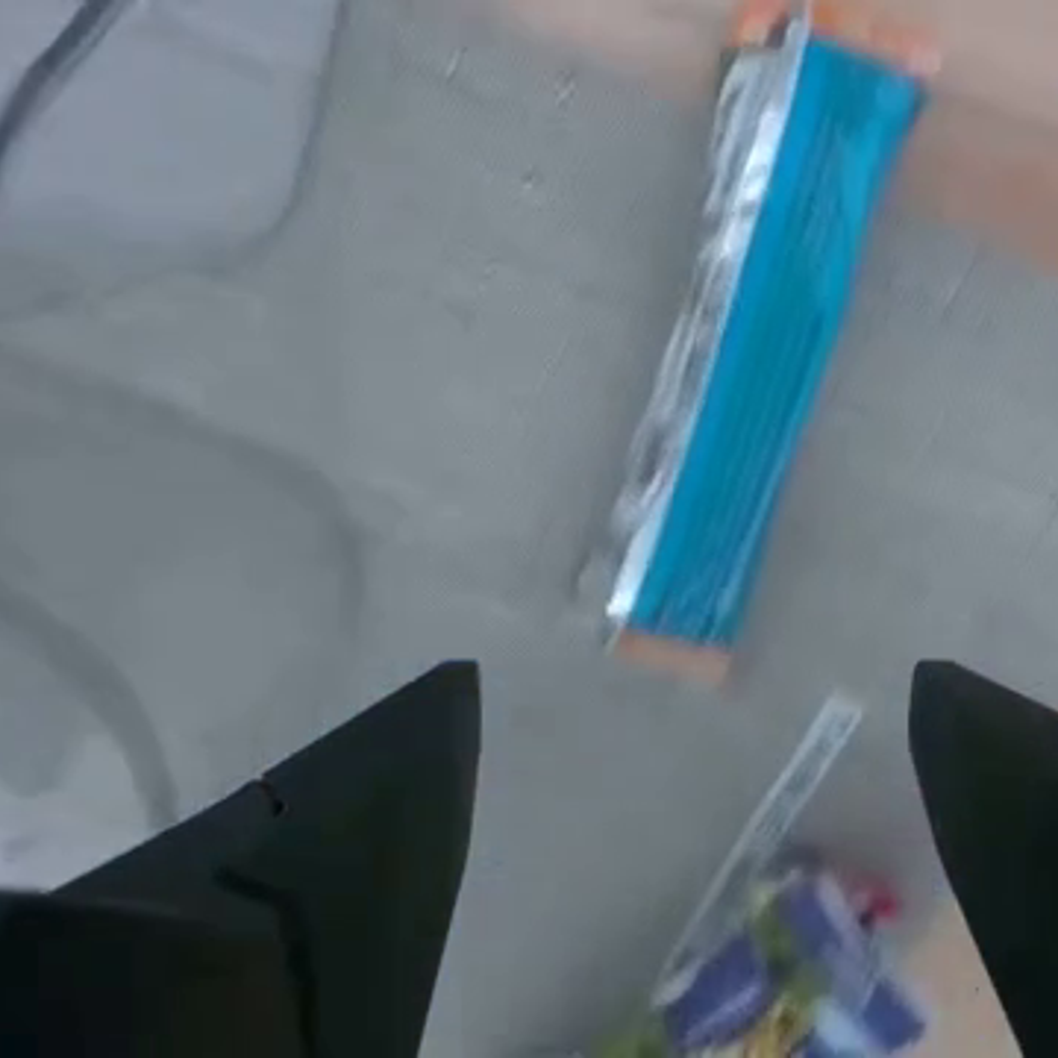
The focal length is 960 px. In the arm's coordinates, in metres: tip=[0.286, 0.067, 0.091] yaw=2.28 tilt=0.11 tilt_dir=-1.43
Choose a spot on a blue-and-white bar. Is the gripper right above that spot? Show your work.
Blue-and-white bar: at (765, 336)
Spot straight below the gripper: (700, 496)
Gap right in the image ≈ 0.012 m
Gap up in the image ≈ 0.031 m
Image right, in the arm's axes = (cos(yaw), sin(yaw)) = (cos(2.28), sin(2.28)) = (-0.651, 0.759)
Image up, in the arm's axes = (-sin(yaw), cos(yaw)) = (-0.759, -0.651)
Move = gap right · image right + gap up · image up = 0.012 · (-0.651, 0.759) + 0.031 · (-0.759, -0.651) = (-0.031, -0.011) m
Goal = tip + move = (0.286, 0.067) + (-0.031, -0.011) = (0.255, 0.056) m
Length of the move = √((-0.031)² + (-0.011)²) = 0.033 m
Lined up (within 0.02 m)? 0.033 ≥ 0.02, so no
